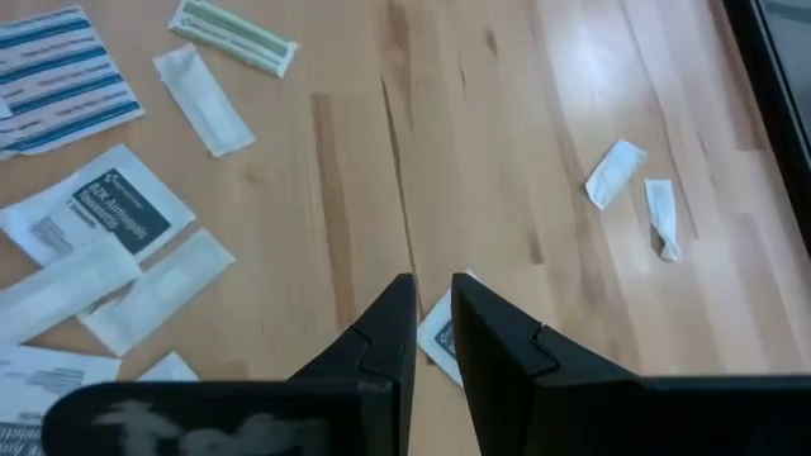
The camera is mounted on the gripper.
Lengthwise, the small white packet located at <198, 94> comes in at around 5.9cm.
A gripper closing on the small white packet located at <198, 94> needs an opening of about 2.2cm.
